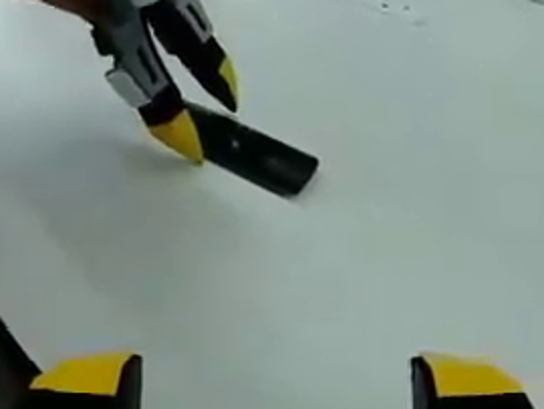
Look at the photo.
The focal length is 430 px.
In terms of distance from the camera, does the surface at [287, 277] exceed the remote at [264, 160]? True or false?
False.
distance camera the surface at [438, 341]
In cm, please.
Roughly 23.7 centimetres.
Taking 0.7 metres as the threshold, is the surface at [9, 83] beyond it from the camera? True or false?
False.
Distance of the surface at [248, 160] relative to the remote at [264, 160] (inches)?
Roughly 0.5 inches.
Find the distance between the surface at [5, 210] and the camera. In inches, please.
Roughly 11.1 inches.
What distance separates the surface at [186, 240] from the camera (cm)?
Roughly 27.8 centimetres.
